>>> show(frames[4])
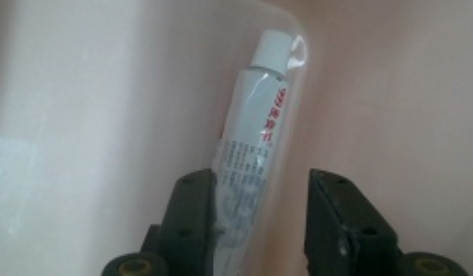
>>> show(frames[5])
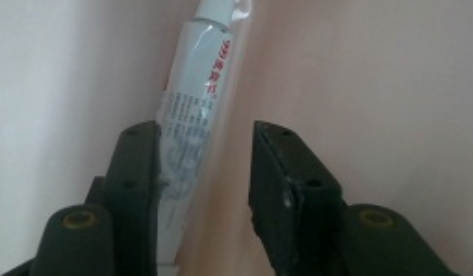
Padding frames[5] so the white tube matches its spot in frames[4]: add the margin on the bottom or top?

Top.

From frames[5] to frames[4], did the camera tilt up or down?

Up.

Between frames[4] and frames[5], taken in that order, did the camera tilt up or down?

Down.

